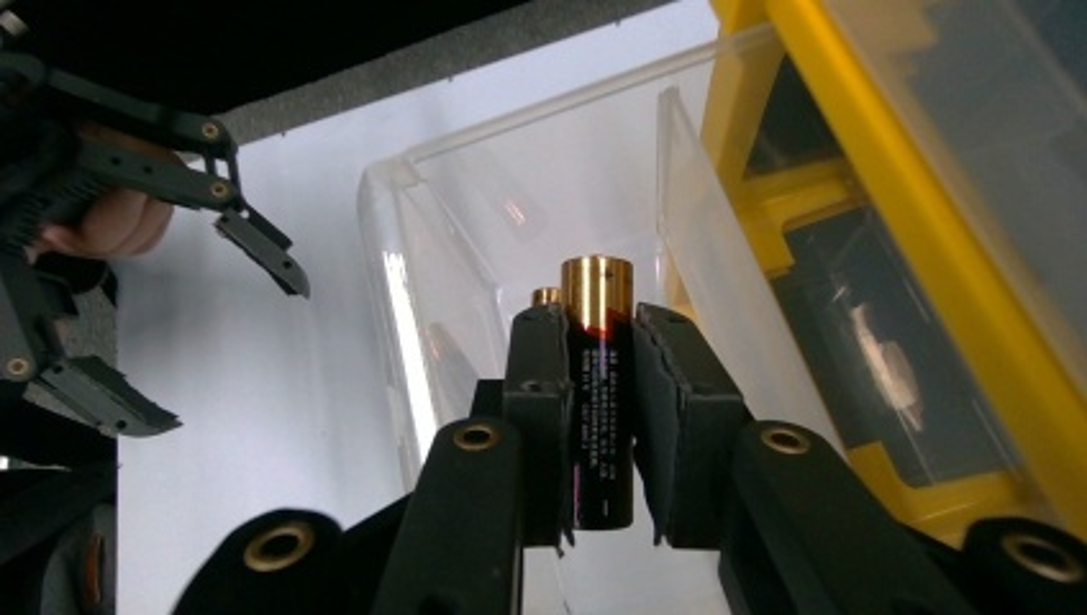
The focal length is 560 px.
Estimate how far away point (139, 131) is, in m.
0.20
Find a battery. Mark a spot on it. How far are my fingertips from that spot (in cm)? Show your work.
Where the fingertips would meet: pixel (587, 350), depth ≈ 11.2 cm
Battery: pixel (598, 275), depth ≈ 10.8 cm
Ahead = object depth − fingertip depth = 10.8 − 11.2 = -0.4 cm
Right of the fingertips ≈ 0.2 cm
Down from the fingertips ≈ -1.5 cm
Distance = √(ahead² + right² + down²) = √((-0.4)² + 0.2² + (-1.5)²) = 1.6 cm
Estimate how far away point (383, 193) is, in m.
0.13
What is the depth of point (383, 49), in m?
1.09
